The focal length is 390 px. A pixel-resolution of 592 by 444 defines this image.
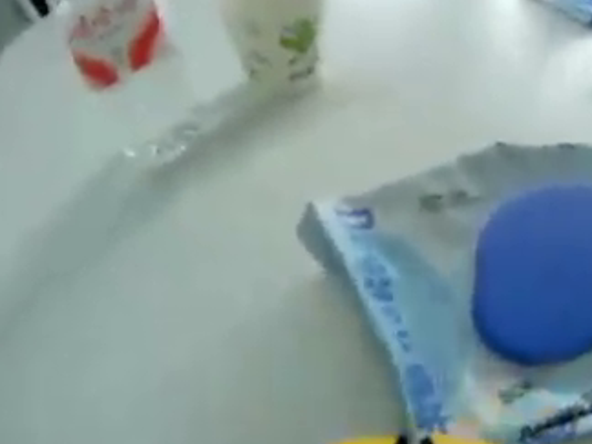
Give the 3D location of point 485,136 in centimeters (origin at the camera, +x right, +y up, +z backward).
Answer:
(9.9, 4.9, -18.9)

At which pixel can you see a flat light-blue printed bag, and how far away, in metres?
(413, 273), 0.142 metres

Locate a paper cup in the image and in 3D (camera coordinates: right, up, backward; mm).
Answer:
(276,17), at (-17, 107, -185)

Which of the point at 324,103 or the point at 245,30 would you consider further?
the point at 324,103

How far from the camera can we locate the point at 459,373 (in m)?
0.120

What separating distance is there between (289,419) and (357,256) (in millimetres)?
65

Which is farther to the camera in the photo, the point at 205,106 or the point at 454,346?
the point at 205,106

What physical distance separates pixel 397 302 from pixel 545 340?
5.7 centimetres

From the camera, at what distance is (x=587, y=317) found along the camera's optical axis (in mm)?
112

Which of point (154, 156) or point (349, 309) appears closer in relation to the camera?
point (349, 309)

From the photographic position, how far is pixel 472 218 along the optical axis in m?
0.147

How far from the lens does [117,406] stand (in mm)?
142

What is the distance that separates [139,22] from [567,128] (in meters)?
0.238

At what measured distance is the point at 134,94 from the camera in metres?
0.178

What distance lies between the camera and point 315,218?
0.153 m

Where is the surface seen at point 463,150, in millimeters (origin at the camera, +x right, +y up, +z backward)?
(84, 39, -185)

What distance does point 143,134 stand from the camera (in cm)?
20.0

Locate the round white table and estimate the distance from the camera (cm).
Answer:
(139, 373), 14.8 cm

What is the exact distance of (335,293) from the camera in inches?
5.96

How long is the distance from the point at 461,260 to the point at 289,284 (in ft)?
0.229
